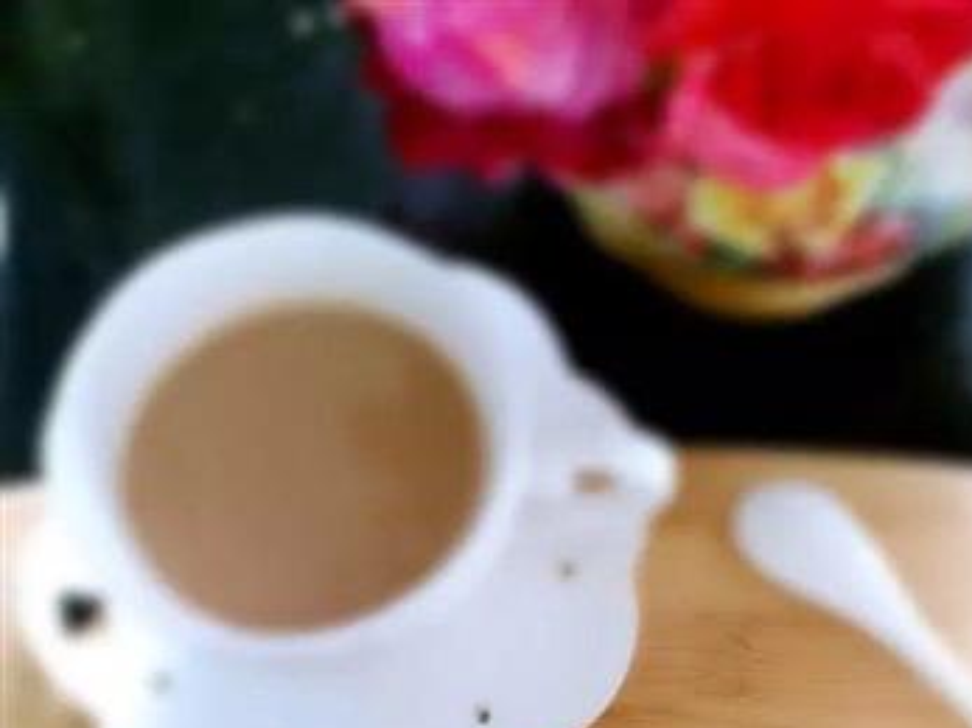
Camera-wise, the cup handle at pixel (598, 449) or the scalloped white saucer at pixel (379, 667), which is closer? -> The scalloped white saucer.
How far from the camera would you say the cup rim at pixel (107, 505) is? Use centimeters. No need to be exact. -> 61cm.
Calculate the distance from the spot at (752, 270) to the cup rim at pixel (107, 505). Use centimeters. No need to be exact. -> 15cm.
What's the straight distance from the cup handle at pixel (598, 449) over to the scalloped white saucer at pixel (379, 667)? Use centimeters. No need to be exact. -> 11cm.
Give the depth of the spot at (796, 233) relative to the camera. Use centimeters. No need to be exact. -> 62cm.
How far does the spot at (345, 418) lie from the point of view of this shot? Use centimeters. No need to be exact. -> 62cm.
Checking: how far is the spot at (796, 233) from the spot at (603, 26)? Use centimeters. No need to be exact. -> 8cm.
